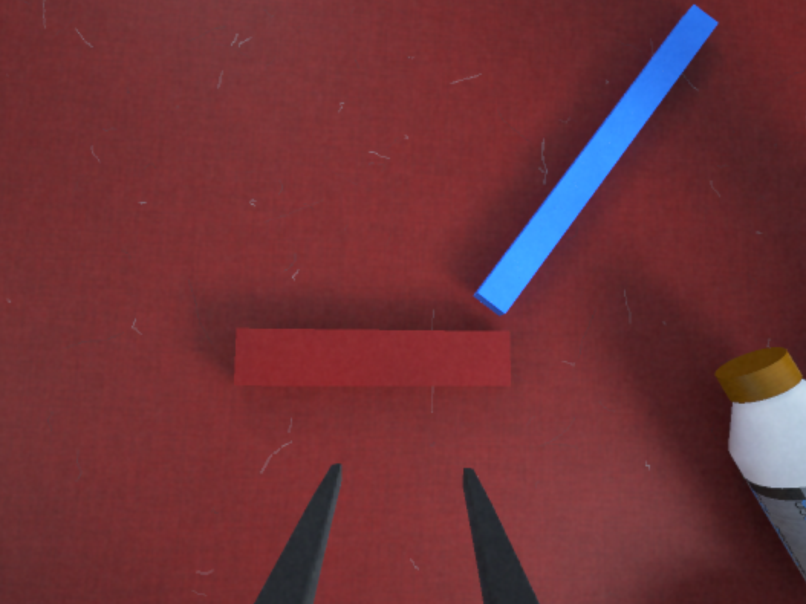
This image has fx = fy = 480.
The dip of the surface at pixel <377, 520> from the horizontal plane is 0 deg.
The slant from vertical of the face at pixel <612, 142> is 90 deg.
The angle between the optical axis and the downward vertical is 10 deg.
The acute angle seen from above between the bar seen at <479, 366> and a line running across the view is 0 deg.
